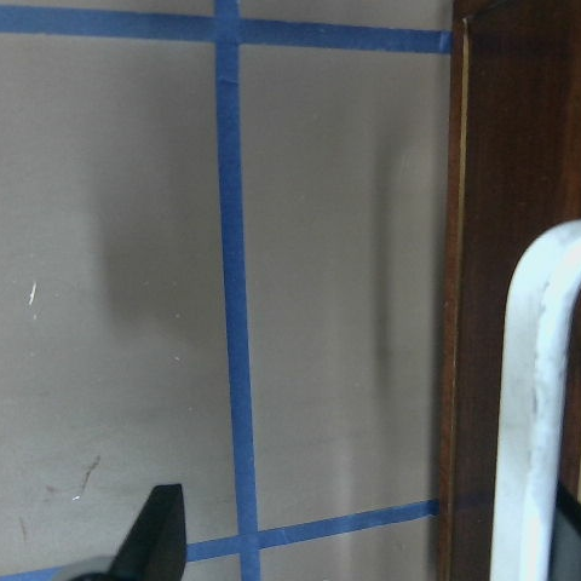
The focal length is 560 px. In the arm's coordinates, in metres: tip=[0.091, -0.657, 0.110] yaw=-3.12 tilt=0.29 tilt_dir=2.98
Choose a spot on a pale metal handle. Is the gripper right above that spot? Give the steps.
Pale metal handle: pixel (534, 387)
Where the gripper would land: (269, 377)
Offset right in the image ≈ 0.034 m
Offset up in the image ≈ 0.038 m
Image right, in the arm's axes = (cos(yaw), sin(yaw)) = (cos(-3.12), sin(-3.12)) = (-1.000, -0.022)
Image up, in the arm's axes = (-sin(yaw), cos(yaw)) = (0.022, -1.000)
Move = offset right × image right + offset up × image up = 0.034 × (-1.000, -0.022) + 0.038 × (0.022, -1.000) = (-0.033, -0.039) m
Target = tip + move = (0.091, -0.657) + (-0.033, -0.039) = (0.058, -0.696) m
Distance to move = √((-0.033)² + (-0.039)²) = 0.051 m
Lined up (within 0.02 m)? 0.051 ≥ 0.02, so no
